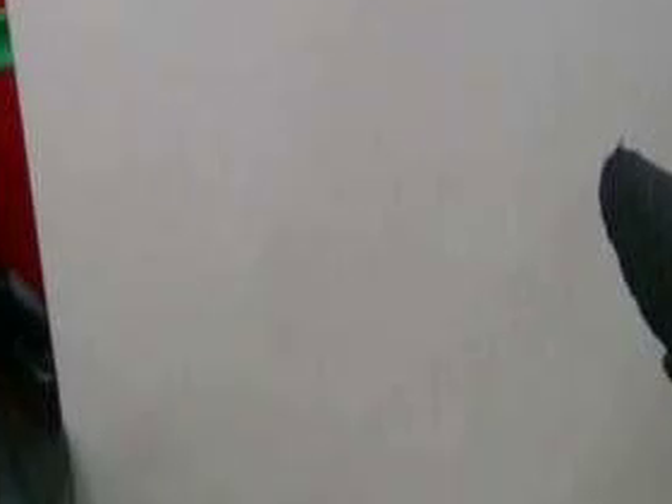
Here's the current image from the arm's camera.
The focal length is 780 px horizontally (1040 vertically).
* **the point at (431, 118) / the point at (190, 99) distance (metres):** 0.145
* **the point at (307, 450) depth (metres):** 0.508
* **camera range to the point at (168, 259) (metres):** 0.488
